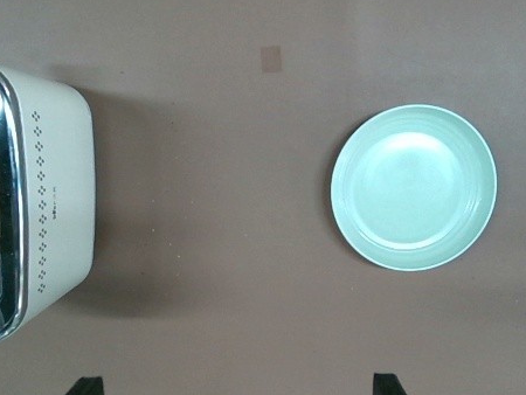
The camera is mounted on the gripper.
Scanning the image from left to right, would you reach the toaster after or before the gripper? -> before
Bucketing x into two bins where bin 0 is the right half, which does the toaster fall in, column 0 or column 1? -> column 1
